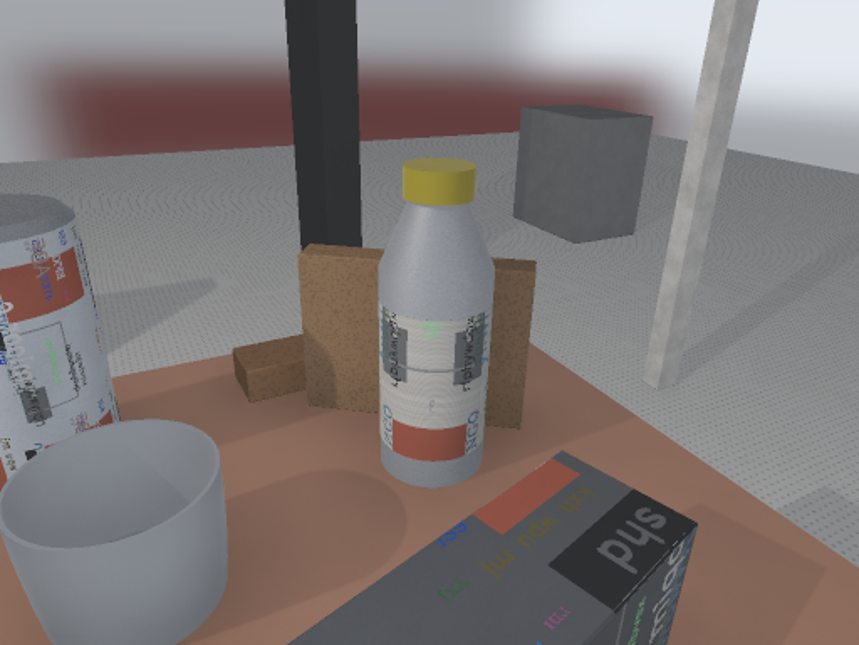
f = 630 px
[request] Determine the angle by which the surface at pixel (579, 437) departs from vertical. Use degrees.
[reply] 90 degrees
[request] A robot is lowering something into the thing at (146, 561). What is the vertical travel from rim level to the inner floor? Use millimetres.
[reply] 51 mm
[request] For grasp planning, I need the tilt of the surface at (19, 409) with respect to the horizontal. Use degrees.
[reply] 90 degrees
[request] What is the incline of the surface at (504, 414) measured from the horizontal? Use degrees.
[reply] 90 degrees
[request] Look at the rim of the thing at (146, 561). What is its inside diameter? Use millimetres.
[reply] 66 mm
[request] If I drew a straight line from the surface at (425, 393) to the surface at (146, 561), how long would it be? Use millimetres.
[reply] 123 mm
